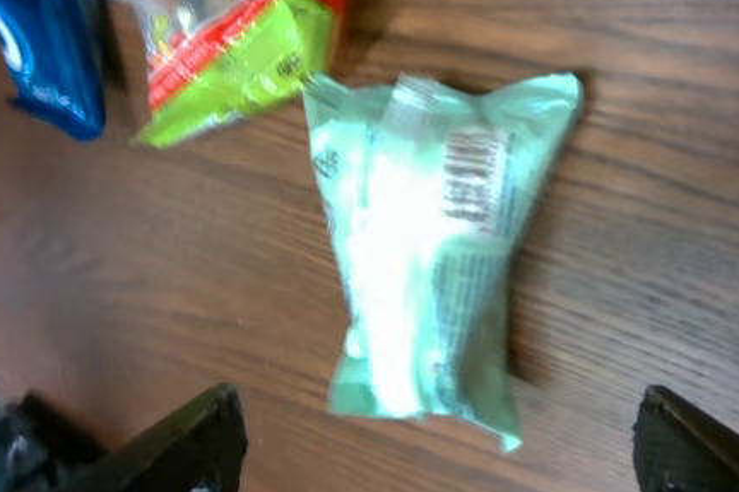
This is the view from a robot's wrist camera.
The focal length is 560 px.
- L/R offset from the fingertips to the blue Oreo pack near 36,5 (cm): 17.3 to the left
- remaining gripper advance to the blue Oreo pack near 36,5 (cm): 17.8
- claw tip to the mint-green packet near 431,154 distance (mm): 76
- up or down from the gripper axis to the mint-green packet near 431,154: up
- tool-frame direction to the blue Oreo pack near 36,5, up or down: up
